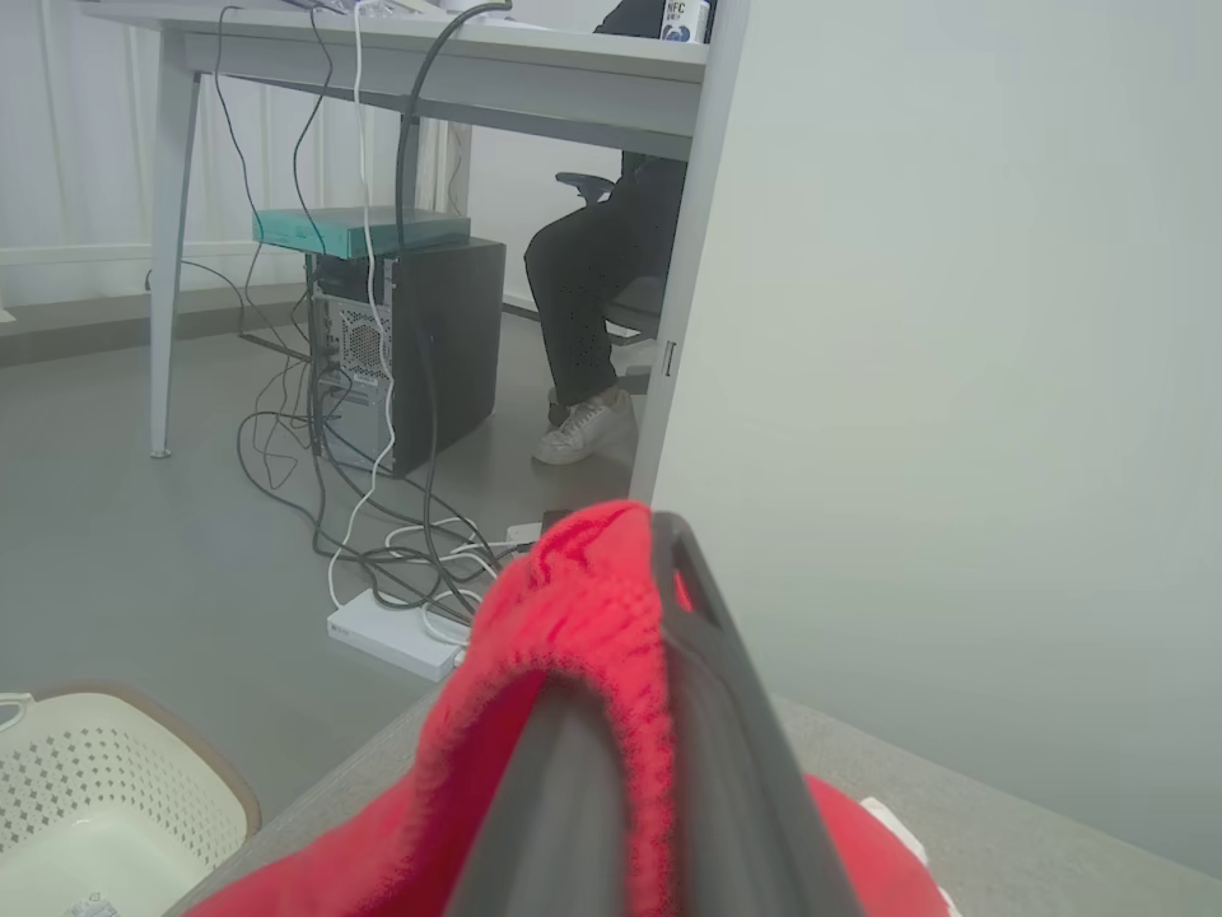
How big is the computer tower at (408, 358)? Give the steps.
True span: about 44.8 cm
Edges: (407, 252), (410, 470)
Apparent span = sqrt((410 - 407)^2 + (470 - 252)^2) = 218 px
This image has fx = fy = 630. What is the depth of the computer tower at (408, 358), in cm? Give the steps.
Depth = focal length * true span / apparent span = 630 * 44.8 / 218 = 129.5 cm
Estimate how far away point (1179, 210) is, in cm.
42.6
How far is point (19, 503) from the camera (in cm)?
104.7
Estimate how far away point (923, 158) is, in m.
0.482
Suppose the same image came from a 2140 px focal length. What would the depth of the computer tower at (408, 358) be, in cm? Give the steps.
Depth = focal length * true span / apparent span = 2140 * 44.8 / 218 = 439.8 cm
